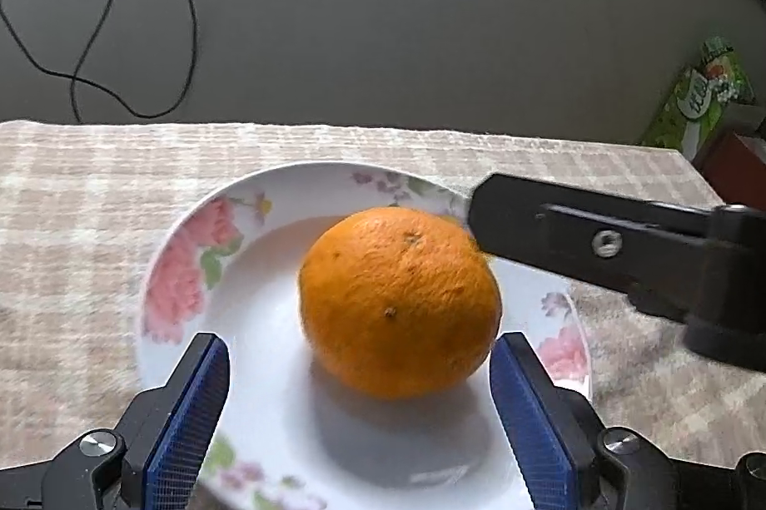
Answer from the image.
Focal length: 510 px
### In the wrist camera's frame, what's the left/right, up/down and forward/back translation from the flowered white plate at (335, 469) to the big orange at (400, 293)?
21 mm to the right, 64 mm up and 2 mm back

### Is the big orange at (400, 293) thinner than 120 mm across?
Yes

